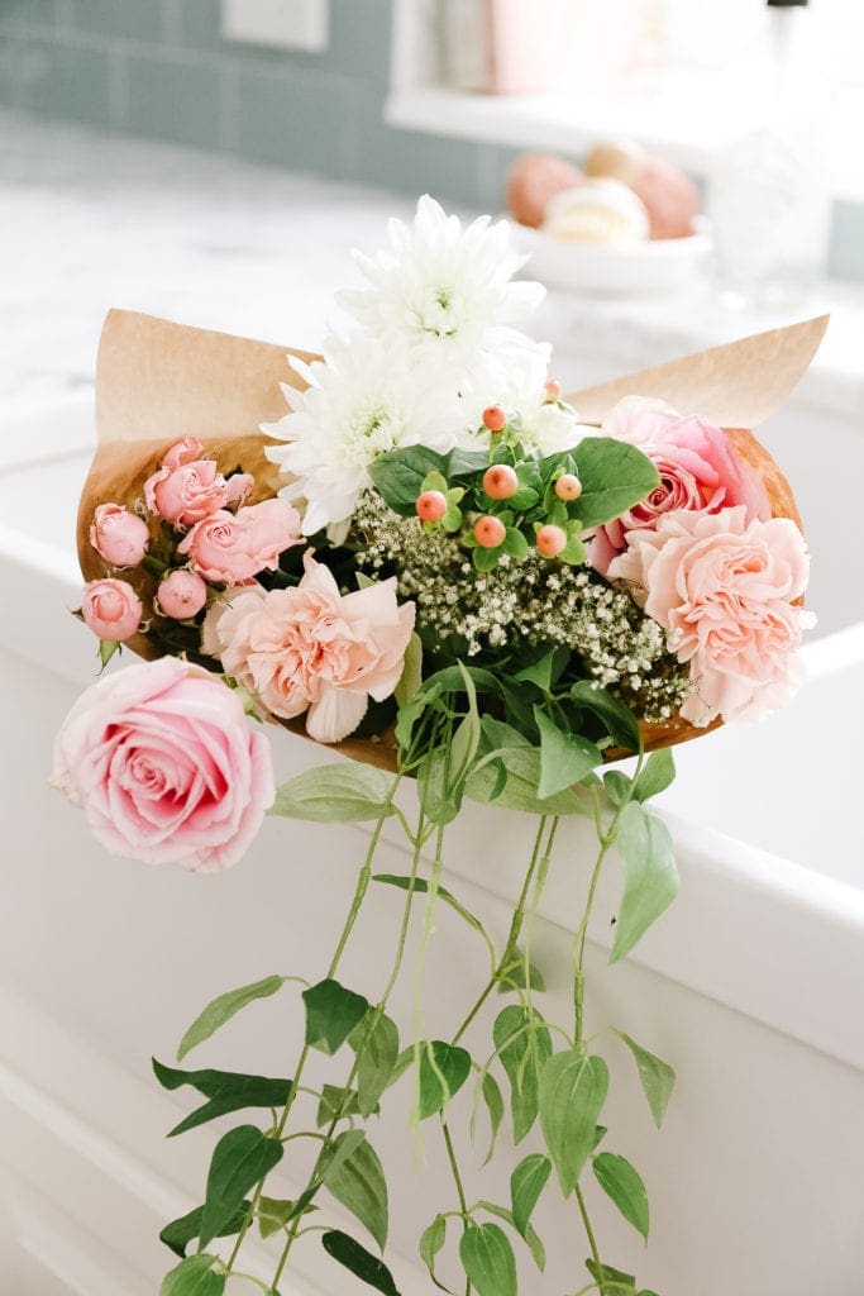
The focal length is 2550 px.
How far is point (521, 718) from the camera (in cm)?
104.7
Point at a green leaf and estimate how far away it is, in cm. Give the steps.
Position in the image: (643, 876)
Edges: (629, 953), (647, 811)
Apparent size = √((647 − 629)² + (953 − 811)²) = 143 px
Actual size ≈ 5.7 cm
Distance = focal length × actual size / apparent size = 2550 × 5.7 / 143 = 101.6 cm
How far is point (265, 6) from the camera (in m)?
2.520
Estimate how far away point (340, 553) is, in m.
1.090
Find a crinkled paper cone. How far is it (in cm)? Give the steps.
Position in the image: (249, 394)
Edges: (99, 430), (788, 394)
Apparent size = √((788 − 99)² + (430 − 394)²) = 690 px
Actual size ≈ 31.3 cm
Distance = focal length × actual size / apparent size = 2550 × 31.3 / 690 = 115.7 cm
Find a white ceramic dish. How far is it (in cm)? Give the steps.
Position in the image: (616, 263)
Edges: (529, 263), (707, 261)
Apparent size = √((707 − 529)² + (263 − 261)²) = 178 px
Actual size ≈ 13.4 cm
Distance = focal length × actual size / apparent size = 2550 × 13.4 / 178 = 192.0 cm
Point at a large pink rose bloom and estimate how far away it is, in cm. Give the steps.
Position in the image: (166, 766)
Edges: (80, 699), (254, 833)
Apparent size = √((254 − 80)² + (833 − 699)²) = 220 px
Actual size ≈ 8.5 cm
Distance = focal length × actual size / apparent size = 2550 × 8.5 / 220 = 98.5 cm
